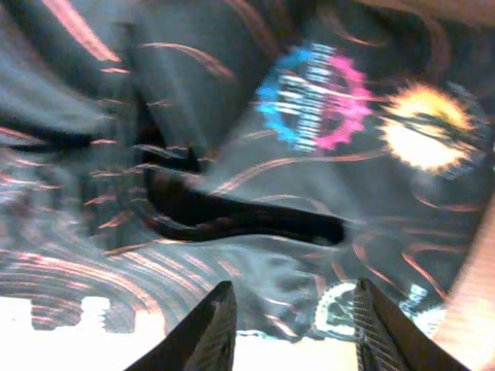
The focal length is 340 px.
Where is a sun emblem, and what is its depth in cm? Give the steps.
Location: (430, 128)
Opposite edges: (425, 169), (434, 88)
Apparent size = sqrt((434 - 425)**2 + (169 - 88)**2) = 81 px
True size ~ 4.0 cm
Depth = focal length * true size / apparent size = 340 * 4.0 / 81 = 16.8 cm
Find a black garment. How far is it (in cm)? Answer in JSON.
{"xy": [278, 125], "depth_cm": 15.6}
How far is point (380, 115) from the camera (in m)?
0.159
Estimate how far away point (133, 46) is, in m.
0.137
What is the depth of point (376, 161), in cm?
16.9
